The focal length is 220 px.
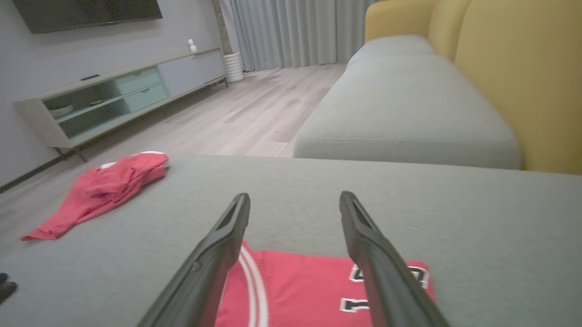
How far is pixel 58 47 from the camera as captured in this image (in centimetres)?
163.6

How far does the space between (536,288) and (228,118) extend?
204.5 centimetres

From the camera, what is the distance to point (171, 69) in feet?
7.301

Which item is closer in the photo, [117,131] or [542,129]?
[542,129]

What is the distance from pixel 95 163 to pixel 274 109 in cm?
144.5

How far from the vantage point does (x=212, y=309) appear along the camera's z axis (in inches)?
2.64

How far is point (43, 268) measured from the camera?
0.326 meters

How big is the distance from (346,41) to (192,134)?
8.985 ft

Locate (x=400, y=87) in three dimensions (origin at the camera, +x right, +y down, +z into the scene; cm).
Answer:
(37.9, -32.7, 77.2)

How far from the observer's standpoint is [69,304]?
268 mm

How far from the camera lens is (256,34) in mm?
3575

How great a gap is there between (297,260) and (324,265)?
0.095 feet

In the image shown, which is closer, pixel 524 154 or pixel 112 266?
pixel 112 266

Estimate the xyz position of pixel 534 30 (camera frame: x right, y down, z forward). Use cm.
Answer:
(60.4, -37.6, 51.0)

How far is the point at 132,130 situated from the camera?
2.108m

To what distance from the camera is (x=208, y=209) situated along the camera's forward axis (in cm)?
36.3

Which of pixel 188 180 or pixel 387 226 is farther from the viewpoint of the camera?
pixel 188 180
